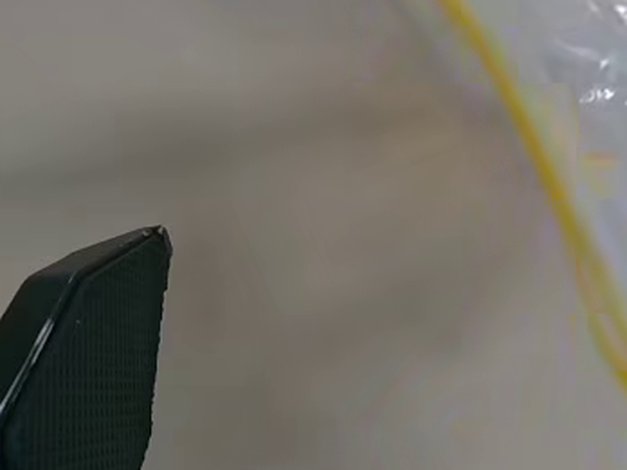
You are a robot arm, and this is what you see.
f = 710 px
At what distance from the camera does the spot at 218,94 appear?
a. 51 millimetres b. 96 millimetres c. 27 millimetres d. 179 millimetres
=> d
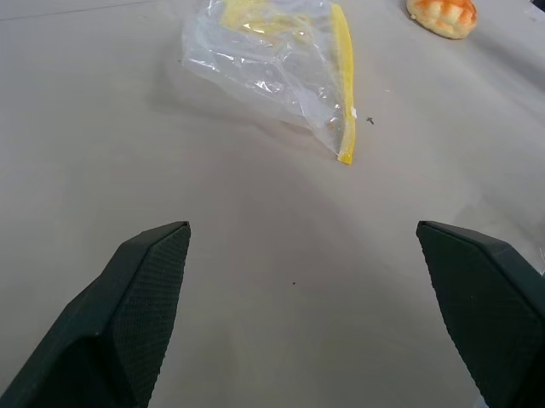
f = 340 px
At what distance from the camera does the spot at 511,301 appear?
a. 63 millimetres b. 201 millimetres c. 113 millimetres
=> a
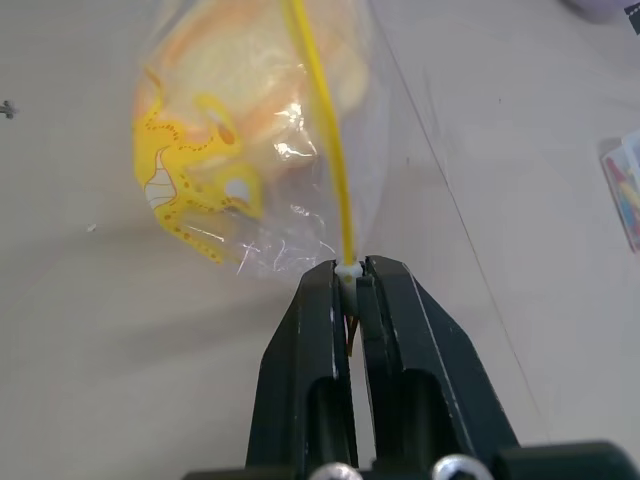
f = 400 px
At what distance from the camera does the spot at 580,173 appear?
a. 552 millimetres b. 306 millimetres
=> b
